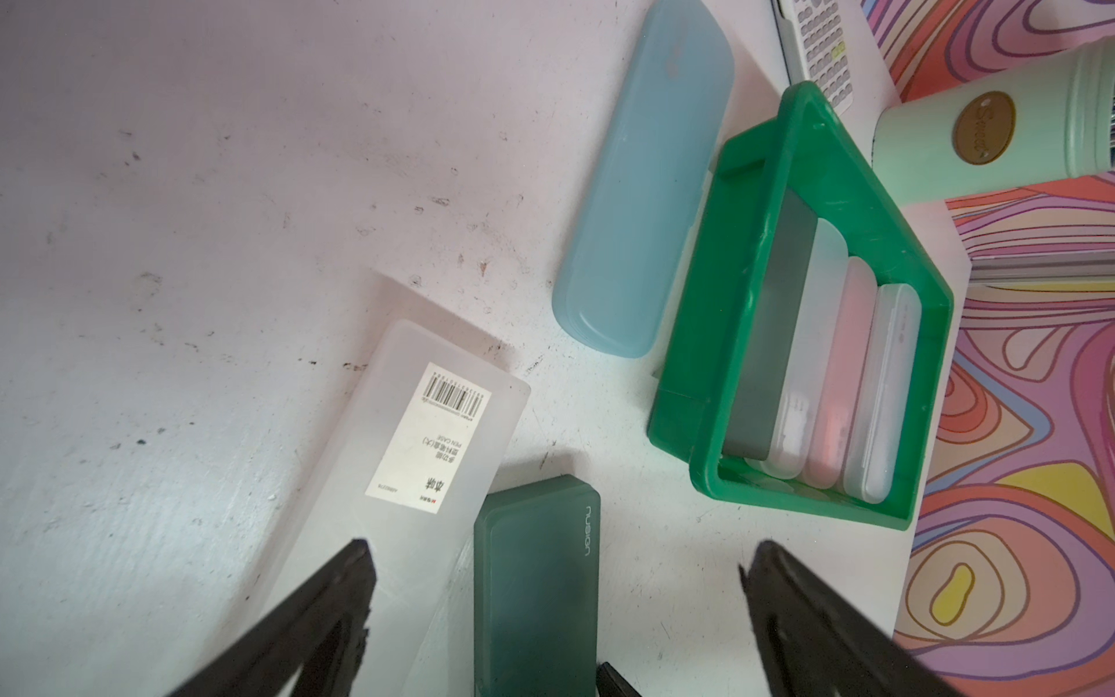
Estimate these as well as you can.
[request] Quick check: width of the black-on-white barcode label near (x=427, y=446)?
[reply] around 3 cm
